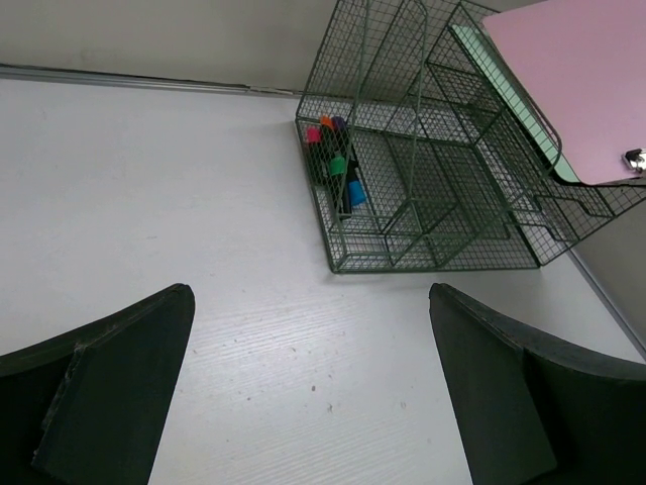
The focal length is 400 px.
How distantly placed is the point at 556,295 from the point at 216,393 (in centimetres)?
56.3

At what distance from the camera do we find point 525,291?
630 mm

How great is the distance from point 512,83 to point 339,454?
1.525 feet

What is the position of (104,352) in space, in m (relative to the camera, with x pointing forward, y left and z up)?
(0.090, 0.051, -0.024)

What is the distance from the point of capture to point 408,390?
0.462 meters

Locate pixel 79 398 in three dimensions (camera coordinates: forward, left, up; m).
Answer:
(0.081, 0.051, -0.031)

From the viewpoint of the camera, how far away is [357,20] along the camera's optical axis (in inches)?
26.01

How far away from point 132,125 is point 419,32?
51.8cm

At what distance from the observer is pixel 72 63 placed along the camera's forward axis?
0.562 m

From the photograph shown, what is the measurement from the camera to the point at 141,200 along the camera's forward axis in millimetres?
480

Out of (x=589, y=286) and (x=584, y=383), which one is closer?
(x=584, y=383)

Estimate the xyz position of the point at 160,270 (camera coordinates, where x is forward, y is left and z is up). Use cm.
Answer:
(43.9, 18.4, -2.4)

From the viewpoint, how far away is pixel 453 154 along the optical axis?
77.4 centimetres

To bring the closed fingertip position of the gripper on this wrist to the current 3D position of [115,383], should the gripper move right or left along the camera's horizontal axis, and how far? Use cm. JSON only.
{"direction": "left", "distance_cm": 4.5}

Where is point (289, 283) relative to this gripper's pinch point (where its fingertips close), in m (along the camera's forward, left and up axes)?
(0.337, 0.039, -0.027)

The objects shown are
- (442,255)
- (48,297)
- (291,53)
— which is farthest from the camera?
(291,53)

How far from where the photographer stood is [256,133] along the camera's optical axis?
0.617 metres

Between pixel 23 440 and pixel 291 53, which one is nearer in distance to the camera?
pixel 23 440

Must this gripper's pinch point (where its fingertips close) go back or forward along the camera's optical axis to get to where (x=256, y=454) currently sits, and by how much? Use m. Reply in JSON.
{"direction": "forward", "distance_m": 0.221}

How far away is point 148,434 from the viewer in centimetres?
11.2

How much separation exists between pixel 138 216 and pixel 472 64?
0.472 meters

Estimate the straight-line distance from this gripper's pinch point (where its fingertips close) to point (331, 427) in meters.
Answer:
0.309

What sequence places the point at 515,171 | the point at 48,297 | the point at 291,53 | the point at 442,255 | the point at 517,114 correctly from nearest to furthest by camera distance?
the point at 48,297 → the point at 517,114 → the point at 442,255 → the point at 291,53 → the point at 515,171

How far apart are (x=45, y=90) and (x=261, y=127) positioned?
29.4 cm

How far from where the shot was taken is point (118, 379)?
97mm

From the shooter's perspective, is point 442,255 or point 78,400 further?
point 442,255

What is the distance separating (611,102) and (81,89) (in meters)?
0.674
